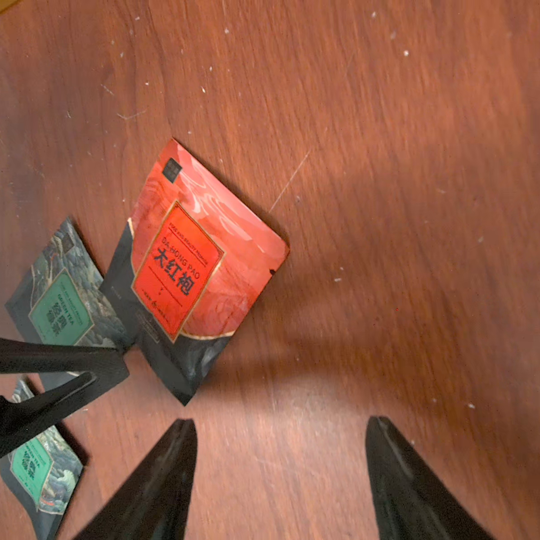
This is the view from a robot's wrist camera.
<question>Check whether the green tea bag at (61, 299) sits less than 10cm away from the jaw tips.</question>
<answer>nope</answer>
